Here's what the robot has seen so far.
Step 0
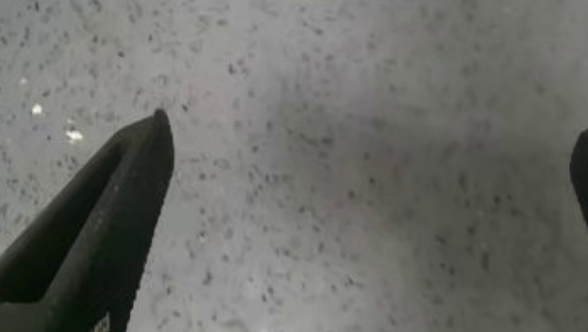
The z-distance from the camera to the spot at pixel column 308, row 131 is 23 centimeters.
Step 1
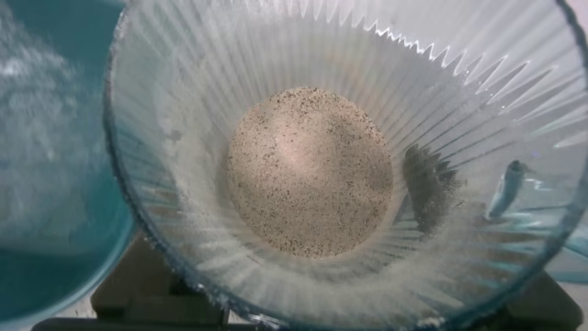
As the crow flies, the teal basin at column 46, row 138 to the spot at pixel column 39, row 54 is 7 centimeters.
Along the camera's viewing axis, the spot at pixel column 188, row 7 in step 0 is 24 centimeters out.
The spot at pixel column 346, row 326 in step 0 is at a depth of 22 centimeters.
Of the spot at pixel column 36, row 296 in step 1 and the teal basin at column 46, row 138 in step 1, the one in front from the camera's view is the spot at pixel column 36, row 296 in step 1.
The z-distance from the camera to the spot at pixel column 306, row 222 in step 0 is 23 centimeters.
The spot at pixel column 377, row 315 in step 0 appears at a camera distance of 22 centimeters.
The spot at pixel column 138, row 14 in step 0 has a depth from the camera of 24 centimeters.
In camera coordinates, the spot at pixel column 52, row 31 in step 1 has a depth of 23 centimeters.
